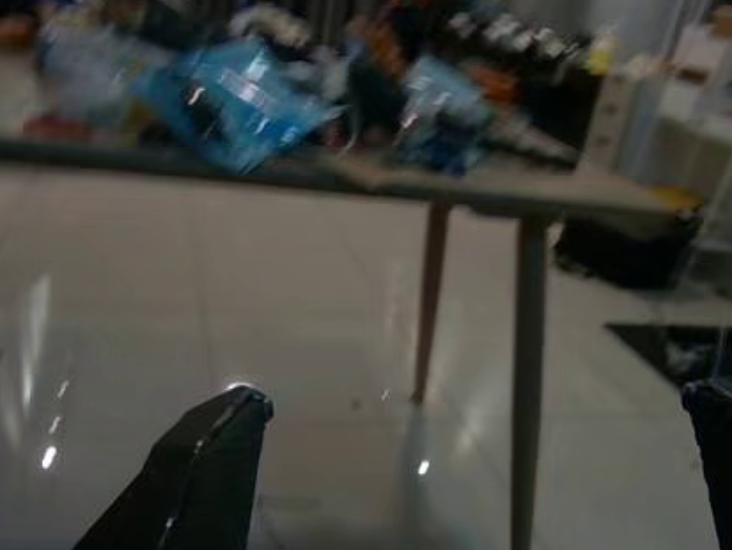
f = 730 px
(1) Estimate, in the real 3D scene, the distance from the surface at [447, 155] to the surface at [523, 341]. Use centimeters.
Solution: 28.8 centimeters
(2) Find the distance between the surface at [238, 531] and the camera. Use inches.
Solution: 3.8 inches
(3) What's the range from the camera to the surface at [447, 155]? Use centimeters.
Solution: 87.0 centimeters
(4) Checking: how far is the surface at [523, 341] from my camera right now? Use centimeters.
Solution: 98.7 centimeters
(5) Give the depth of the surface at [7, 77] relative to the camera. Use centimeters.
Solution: 91.3 centimeters
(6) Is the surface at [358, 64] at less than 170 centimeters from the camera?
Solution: yes
